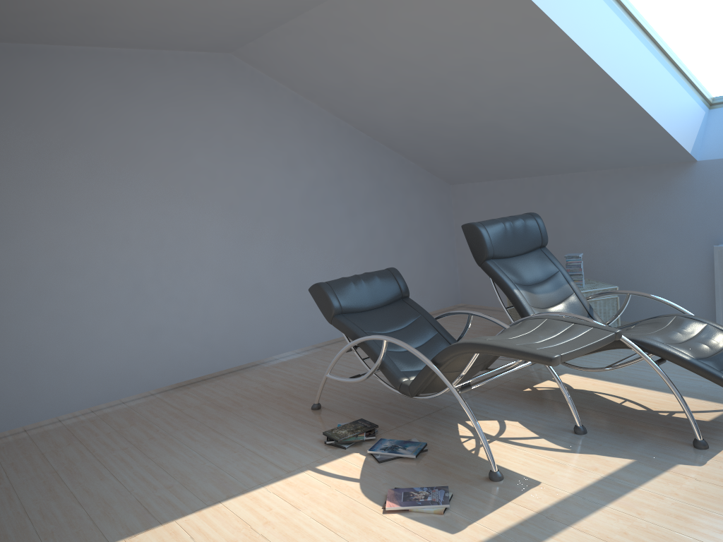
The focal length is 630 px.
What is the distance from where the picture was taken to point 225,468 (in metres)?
3.77

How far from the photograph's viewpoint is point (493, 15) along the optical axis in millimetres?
4131

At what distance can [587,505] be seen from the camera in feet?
9.61

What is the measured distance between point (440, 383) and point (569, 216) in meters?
3.25

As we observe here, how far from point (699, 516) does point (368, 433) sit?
1903 millimetres

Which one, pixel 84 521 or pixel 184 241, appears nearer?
pixel 84 521

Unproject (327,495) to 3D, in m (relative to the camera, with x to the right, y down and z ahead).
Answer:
(-0.18, 1.18, 3.31)

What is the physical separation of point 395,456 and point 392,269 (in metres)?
1.56

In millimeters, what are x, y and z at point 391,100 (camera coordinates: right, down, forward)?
(277, -1576, 5787)

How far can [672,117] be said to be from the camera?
4989 millimetres

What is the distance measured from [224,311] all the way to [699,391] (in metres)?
3.93

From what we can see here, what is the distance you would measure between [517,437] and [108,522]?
2.33m

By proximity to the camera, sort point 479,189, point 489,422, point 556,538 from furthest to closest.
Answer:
point 479,189 → point 489,422 → point 556,538

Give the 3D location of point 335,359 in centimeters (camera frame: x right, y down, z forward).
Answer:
(-18, 61, 431)

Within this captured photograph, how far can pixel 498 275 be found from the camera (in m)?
4.37

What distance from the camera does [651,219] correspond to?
18.6 feet

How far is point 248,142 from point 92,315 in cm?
211

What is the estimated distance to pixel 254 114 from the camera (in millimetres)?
5949

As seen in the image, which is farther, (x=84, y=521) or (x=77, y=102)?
(x=77, y=102)

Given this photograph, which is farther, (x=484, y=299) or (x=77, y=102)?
(x=484, y=299)

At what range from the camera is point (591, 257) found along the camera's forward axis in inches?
245

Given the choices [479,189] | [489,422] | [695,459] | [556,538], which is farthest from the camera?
[479,189]

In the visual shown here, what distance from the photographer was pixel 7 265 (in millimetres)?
4746
